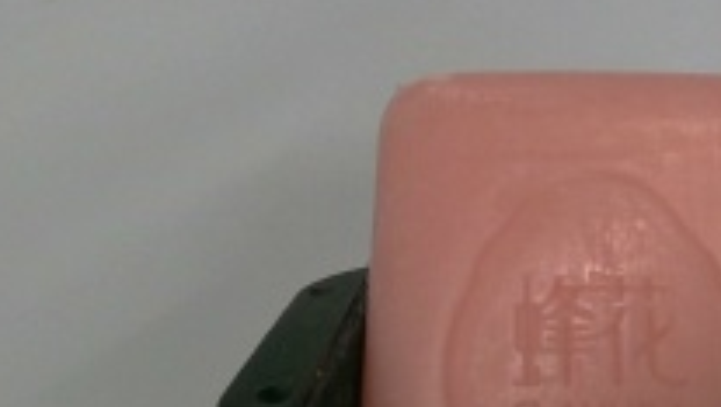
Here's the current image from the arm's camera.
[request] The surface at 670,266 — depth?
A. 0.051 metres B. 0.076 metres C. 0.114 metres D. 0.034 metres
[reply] B. 0.076 metres
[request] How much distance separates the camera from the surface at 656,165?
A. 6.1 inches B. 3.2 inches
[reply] B. 3.2 inches
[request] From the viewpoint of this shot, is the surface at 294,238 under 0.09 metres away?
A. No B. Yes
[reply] A. No
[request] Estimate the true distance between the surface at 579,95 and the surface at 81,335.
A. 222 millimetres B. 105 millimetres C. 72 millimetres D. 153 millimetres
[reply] B. 105 millimetres
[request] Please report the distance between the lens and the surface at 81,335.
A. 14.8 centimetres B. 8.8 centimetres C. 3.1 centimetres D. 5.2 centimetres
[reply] A. 14.8 centimetres
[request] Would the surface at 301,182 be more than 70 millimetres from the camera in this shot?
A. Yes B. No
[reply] A. Yes
